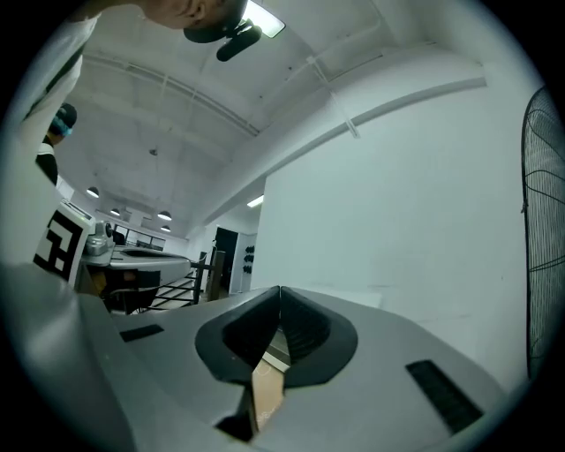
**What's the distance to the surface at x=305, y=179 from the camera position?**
Its depth is about 104.1 cm.

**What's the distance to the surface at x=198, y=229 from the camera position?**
Its depth is about 422.6 cm.

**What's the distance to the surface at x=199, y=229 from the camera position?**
Its depth is about 420.5 cm.

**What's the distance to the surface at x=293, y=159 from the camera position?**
Its depth is about 125.5 cm.

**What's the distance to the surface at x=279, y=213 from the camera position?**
Its depth is about 115.1 cm.

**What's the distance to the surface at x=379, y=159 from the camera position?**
Its depth is about 64.0 cm.

